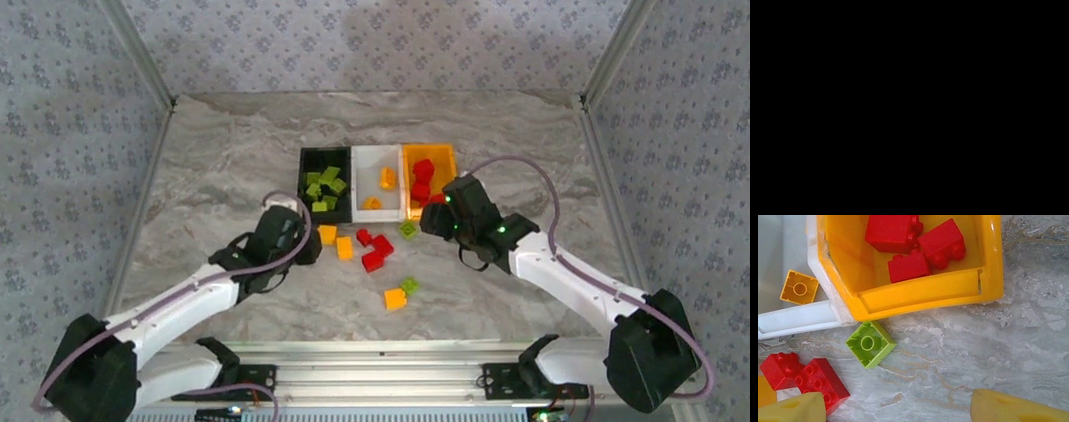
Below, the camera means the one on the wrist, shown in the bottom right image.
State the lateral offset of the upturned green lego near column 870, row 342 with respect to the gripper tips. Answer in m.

0.023 to the left

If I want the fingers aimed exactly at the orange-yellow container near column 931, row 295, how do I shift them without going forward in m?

0.027 to the right and 0.006 up

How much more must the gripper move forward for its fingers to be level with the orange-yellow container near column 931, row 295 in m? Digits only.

0.099

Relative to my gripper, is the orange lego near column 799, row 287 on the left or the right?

left

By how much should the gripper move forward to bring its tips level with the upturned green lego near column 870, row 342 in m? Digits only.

0.118

